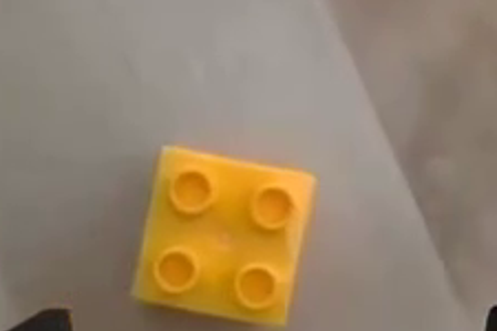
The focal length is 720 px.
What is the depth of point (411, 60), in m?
0.163
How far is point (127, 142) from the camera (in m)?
0.163
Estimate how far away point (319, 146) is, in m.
0.164
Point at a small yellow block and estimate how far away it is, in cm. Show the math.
Position in the image: (226, 235)
Opposite edges: (144, 222), (300, 251)
Apparent span = √((300 - 144)² + (251 - 222)²) = 159 px
Physical span ≈ 3.2 cm
Distance from the camera = focal length × physical span / apparent span = 720 × 3.2 / 159 = 14.5 cm
